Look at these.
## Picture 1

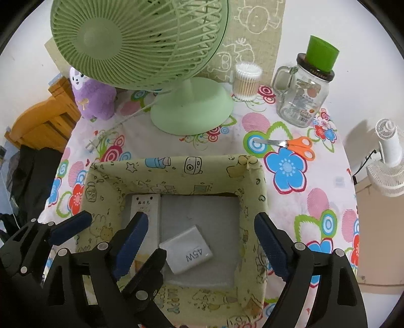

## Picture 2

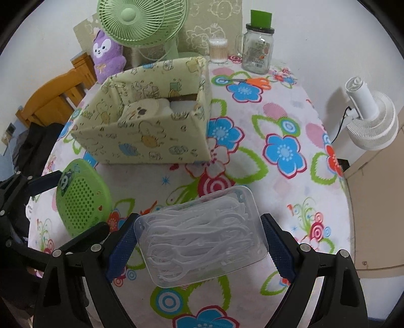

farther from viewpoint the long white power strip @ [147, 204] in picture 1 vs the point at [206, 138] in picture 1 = point at [206, 138] in picture 1
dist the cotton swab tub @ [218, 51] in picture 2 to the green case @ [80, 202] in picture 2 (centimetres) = 47.1
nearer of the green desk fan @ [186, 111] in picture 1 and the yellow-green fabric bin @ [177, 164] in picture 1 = yellow-green fabric bin
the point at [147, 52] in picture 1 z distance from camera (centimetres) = 9.9
